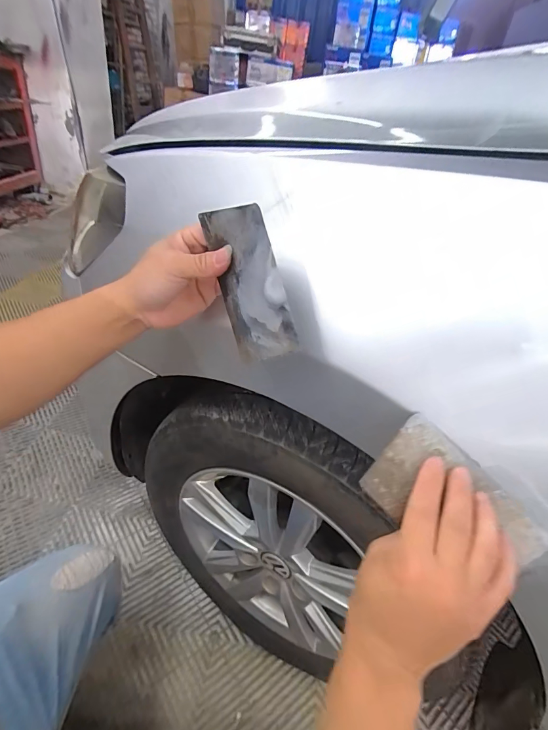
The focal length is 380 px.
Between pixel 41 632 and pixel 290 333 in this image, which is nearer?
pixel 290 333

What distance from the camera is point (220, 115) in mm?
475

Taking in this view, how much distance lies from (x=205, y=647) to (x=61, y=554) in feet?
1.10

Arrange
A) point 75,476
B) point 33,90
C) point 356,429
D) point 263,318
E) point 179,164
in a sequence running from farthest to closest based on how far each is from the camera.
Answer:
point 33,90, point 75,476, point 179,164, point 356,429, point 263,318

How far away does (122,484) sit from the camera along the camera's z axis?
98.5 centimetres

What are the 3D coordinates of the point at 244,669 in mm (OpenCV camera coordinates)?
(-55, 570, 715)

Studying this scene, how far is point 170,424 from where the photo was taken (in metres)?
0.56

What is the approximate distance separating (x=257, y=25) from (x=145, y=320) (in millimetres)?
2649

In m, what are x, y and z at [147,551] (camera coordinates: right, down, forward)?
(-0.285, 0.421, 0.864)

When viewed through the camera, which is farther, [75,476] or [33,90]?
[33,90]

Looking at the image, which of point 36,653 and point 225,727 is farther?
point 225,727

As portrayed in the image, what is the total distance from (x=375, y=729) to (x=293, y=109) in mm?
518

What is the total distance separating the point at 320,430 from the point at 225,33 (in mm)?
2611

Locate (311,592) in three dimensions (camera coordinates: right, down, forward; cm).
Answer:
(5.6, 33.9, 56.9)

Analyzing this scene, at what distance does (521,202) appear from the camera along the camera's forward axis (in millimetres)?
323

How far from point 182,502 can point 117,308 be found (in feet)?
1.40

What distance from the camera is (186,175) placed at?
1.546ft

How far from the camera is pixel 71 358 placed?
33.8 cm

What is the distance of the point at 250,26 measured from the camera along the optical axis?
7.326 ft

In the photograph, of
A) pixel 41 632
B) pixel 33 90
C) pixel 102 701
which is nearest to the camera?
pixel 41 632

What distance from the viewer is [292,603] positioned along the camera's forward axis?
0.62 m

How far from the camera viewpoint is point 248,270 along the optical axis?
30.2 centimetres

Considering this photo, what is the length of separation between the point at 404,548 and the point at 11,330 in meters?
0.34
